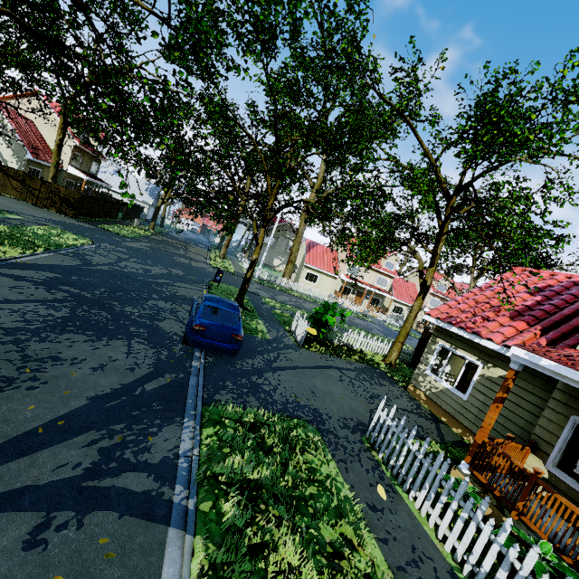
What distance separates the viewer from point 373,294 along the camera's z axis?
129 feet

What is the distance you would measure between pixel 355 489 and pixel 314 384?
163 inches

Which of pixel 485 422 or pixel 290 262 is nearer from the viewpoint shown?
pixel 485 422

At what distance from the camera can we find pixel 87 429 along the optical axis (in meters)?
4.60

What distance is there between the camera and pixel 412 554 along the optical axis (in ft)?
14.8

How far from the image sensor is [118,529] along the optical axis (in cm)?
342

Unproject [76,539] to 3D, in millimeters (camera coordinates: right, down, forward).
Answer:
(-2333, 2739, 3170)

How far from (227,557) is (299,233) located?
1285 inches

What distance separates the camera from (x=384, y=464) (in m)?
6.55

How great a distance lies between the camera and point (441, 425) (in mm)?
9805

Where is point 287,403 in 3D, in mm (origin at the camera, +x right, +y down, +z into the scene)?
(-59, 2996, 7578)

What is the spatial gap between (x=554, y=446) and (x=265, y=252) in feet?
85.1

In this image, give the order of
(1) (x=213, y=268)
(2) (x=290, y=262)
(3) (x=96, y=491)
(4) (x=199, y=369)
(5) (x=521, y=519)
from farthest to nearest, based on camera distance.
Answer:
(2) (x=290, y=262) > (1) (x=213, y=268) > (4) (x=199, y=369) > (5) (x=521, y=519) > (3) (x=96, y=491)

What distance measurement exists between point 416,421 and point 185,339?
780 centimetres

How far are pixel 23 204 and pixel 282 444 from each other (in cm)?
2715

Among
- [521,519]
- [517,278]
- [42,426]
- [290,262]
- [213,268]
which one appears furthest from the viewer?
[290,262]

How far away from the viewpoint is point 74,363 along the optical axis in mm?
6062

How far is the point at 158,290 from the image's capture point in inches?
529

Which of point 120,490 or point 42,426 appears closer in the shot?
point 120,490

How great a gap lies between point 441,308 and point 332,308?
446cm

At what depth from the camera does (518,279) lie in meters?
11.8

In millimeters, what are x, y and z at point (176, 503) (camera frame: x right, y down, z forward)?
(-1562, 2968, 4016)

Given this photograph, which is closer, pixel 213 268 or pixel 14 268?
pixel 14 268
